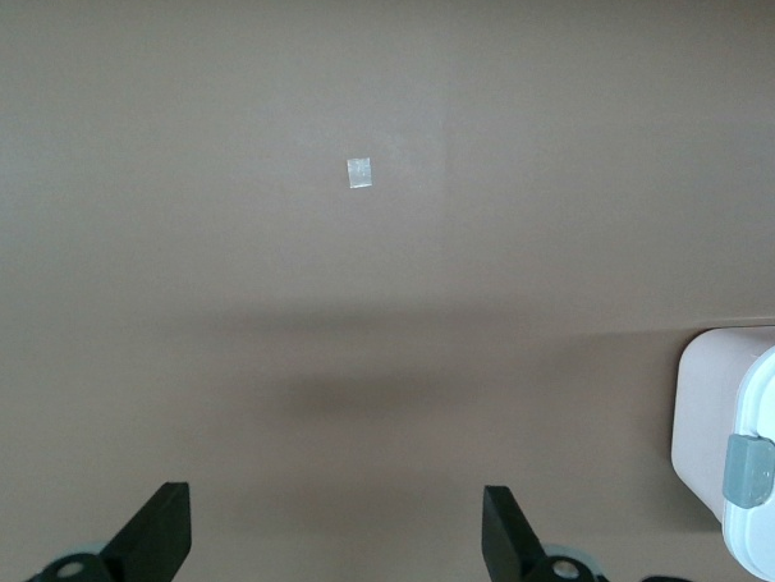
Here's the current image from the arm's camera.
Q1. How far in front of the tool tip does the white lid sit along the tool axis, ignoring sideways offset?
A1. 0.264 m

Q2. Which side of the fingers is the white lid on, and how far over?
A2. right: 0.348 m

